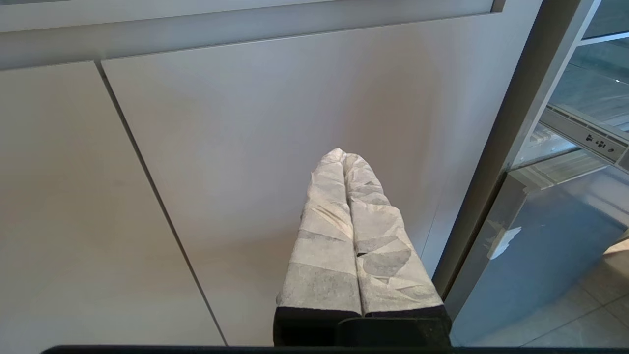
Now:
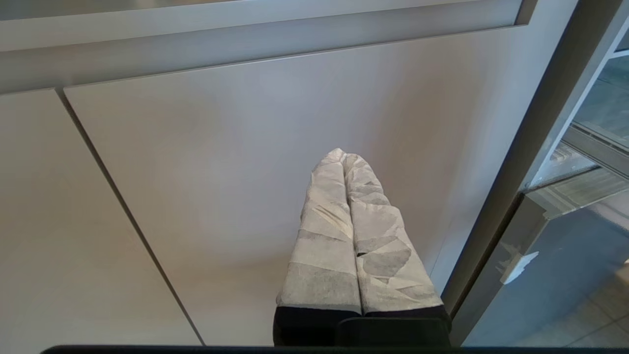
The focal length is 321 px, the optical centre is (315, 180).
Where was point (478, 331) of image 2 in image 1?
[469, 311]
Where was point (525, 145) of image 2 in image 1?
[506, 127]
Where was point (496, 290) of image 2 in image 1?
[483, 266]
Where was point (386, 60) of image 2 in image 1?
[373, 41]
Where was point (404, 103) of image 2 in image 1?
[390, 81]
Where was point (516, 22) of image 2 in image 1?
[491, 10]
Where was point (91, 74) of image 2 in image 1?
[122, 50]
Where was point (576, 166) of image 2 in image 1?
[556, 148]
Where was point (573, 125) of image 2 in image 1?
[552, 108]
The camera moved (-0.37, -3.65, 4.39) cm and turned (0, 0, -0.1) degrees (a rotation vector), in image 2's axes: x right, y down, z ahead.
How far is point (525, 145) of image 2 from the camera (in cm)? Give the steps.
Match in image 1: (506, 127)
Lens distortion: small
Without the rotation = (506, 127) rotated by (0, 0, 0.1) degrees = (506, 127)
Parallax in x = 506 - 525 = -19 px
Pixels from centre = 506 - 315 = 191 px
Depth = (focal length * move right - pixels from centre * move ahead) / parallax = (321 * (-0.37) - 191 * 4.39) / (-19) = (-118.77 - 838.49) / (-19) = -957.26 / (-19) = 50.4 cm
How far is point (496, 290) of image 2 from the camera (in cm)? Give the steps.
Match in image 1: (483, 266)
Lens distortion: small
Without the rotation = (483, 266) rotated by (0, 0, 0.1) degrees = (483, 266)
Parallax in y = 266 - 290 = -24 px
Pixels from centre = 266 - 180 = 86 px
Depth = (focal length * move down - pixels from centre * move ahead) / parallax = (321 * (-3.65) - 86 * 4.39) / (-24) = (-1171.65 - 377.54) / (-24) = -1549.19 / (-24) = 64.5 cm
